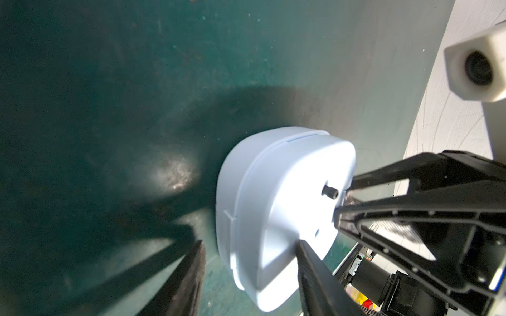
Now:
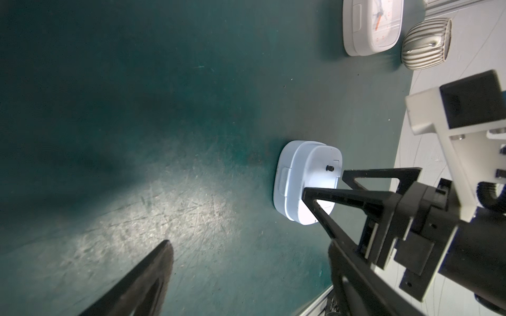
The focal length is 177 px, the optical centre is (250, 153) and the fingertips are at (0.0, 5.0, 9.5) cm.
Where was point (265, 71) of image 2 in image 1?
out of view
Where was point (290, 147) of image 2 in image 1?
[241, 157]
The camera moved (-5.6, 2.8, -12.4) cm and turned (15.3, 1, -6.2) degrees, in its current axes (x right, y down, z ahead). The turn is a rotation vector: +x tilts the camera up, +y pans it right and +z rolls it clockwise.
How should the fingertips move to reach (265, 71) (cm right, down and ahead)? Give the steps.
In image 1: out of view, so can't triangulate
Depth by eye ~ 17.5 cm
Right of the camera ~ 1.5 cm
Down from the camera ~ -7.6 cm
From the fingertips = (right, down, depth) - fingertips = (1.5, -7.6, 17.5) - (0.0, 5.0, 9.5) = (1.5, -12.6, 8.0) cm
If I closed now, would that point be between the fingertips? no
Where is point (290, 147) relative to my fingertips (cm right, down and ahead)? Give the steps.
In image 1: (241, 157)
Lens distortion: small
Corrected for the turn = (241, 157) rotated by (-15.3, -1, 6.2) degrees = (234, 204)
Disparity in y = 204 - 147 = 57 px
Pixels from centre = 204 - 153 = 51 px
Depth = (focal length * move down - pixels from centre * move ahead) / disparity = (177 * 2.8 - 51 * (-12.4)) / 57 = (495.6 - (-632.4)) / 57 = 1128 / 57 = 19.8 cm
Right of the camera ~ 4.4 cm
Down from the camera ~ -0.5 cm
From the fingertips = (right, down, depth) - fingertips = (4.4, -0.5, 19.8) - (0.0, 5.0, 9.5) = (4.4, -5.5, 10.3) cm
If I closed now, would that point be between the fingertips? no
